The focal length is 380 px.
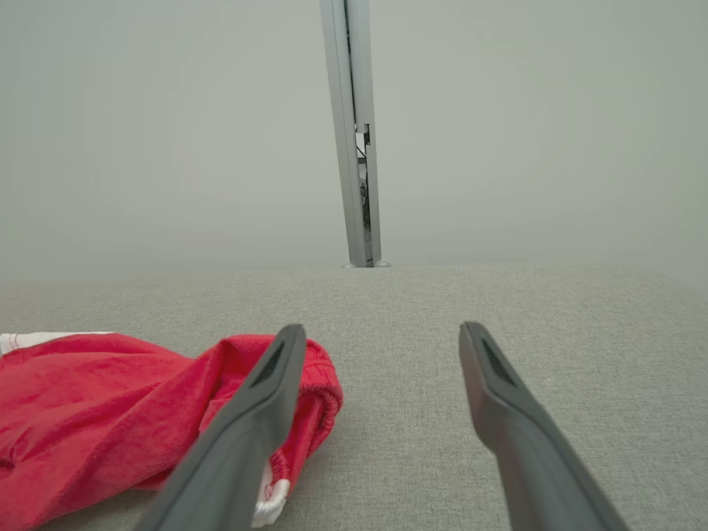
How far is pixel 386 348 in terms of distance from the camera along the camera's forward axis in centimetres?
32.0

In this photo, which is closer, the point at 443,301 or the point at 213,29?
the point at 443,301

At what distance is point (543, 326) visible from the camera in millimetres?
336

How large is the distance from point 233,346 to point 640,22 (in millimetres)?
747

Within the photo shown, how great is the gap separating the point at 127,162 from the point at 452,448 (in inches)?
31.00

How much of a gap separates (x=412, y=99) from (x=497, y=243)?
0.310 metres

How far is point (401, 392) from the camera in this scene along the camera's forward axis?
272 millimetres

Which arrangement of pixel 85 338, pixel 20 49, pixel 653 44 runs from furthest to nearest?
pixel 20 49, pixel 653 44, pixel 85 338

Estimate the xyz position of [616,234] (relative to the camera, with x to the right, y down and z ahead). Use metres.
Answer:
(0.503, -0.061, 0.711)

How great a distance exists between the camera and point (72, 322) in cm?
41.2

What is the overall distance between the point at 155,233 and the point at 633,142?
91.9cm

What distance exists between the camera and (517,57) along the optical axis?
2.034ft

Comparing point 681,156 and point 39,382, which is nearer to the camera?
point 39,382

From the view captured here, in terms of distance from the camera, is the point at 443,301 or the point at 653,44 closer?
the point at 443,301

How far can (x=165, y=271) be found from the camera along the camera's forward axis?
853 mm

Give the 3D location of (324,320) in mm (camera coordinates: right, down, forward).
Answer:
(-29, 53, 367)

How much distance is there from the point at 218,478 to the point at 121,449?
0.173m

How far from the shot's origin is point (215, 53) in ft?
2.193

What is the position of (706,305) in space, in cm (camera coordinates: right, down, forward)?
(36.6, 4.0, 36.7)

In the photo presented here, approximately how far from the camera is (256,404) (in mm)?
77

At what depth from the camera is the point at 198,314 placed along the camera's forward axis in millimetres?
401

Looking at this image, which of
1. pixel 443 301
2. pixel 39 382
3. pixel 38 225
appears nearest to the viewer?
pixel 39 382

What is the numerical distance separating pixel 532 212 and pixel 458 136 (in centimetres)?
20.0
